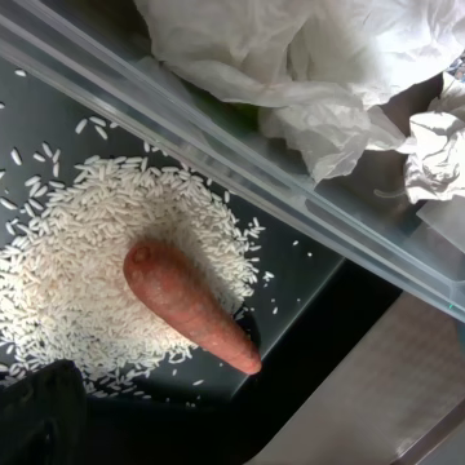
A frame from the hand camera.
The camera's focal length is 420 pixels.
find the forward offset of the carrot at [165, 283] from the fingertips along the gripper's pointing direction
8.2 cm.

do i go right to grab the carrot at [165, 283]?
No

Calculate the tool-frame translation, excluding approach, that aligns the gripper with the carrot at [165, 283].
Left 4.6 cm, down 2.7 cm.

